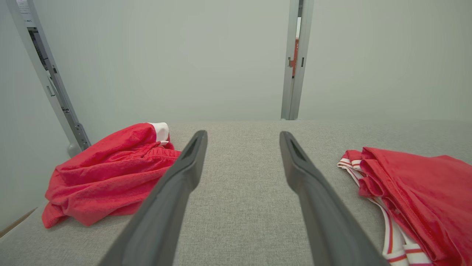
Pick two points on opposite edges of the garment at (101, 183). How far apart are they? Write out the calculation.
True size ≈ 19.7 cm
Edges: (43, 213), (173, 148)
Apparent size = sqrt((173 - 43)^2 + (213 - 148)^2) = 145 px
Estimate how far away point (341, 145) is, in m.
0.361
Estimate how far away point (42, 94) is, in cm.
54.0
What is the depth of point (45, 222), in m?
0.222
